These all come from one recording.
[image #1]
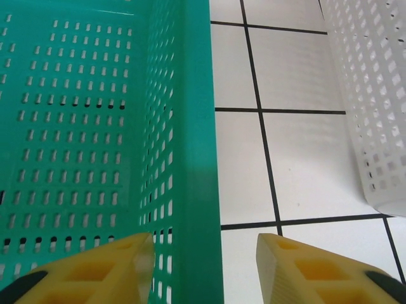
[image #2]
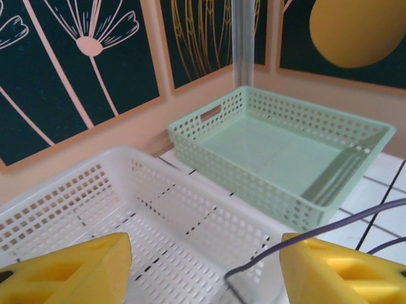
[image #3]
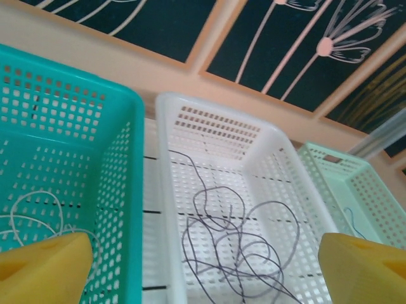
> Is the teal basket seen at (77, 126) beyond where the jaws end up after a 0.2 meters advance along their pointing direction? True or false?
True.
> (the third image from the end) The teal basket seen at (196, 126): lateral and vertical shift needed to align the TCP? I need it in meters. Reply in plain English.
Before approaching the teal basket seen at (196, 126), the arm must first move 0.003 meters to the left and 0.039 meters up.
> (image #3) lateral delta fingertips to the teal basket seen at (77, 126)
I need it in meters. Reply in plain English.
The lateral move that lines the hand up with the teal basket seen at (77, 126) is 0.178 meters to the left.
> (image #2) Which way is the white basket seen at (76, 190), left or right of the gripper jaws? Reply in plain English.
The white basket seen at (76, 190) lies to the gripper's left.
